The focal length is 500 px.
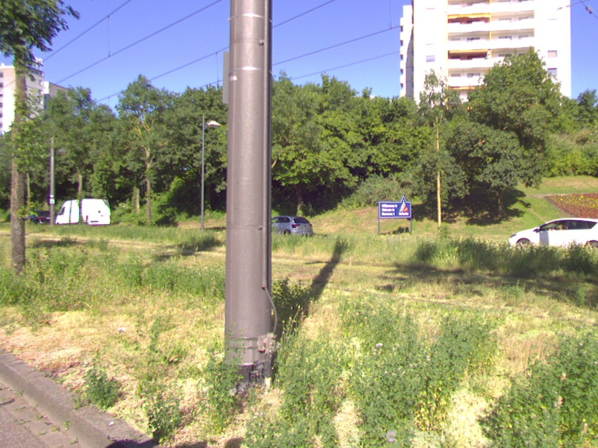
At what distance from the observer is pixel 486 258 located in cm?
1090

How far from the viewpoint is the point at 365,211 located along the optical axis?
3815 centimetres

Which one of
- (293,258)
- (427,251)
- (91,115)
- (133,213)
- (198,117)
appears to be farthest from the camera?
(133,213)

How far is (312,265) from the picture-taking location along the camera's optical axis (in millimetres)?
12432

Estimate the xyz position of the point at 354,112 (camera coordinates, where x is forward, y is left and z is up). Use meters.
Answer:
(42.37, -4.76, 9.20)

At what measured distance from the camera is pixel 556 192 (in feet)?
112

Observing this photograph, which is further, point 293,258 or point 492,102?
point 492,102

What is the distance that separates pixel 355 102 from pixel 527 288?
40.7m

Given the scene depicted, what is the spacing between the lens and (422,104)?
15591 millimetres

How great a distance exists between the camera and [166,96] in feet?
98.5

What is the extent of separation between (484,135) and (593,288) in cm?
2030

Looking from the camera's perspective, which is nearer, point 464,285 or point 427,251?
point 464,285

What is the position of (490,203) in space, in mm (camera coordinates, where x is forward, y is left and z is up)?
(33465, -13177, 1335)

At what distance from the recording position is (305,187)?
40.3 metres

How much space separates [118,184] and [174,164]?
9.78 m

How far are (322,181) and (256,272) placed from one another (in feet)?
86.2

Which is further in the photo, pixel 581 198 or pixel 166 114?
pixel 581 198

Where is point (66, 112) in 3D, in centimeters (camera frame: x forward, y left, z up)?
(3638, 1578, 749)

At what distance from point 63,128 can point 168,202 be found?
72.5 feet

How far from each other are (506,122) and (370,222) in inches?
465

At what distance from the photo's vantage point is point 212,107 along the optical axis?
149ft

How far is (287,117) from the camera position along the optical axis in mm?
21801

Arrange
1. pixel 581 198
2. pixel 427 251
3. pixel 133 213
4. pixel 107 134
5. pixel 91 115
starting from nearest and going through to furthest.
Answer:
1. pixel 427 251
2. pixel 107 134
3. pixel 581 198
4. pixel 91 115
5. pixel 133 213
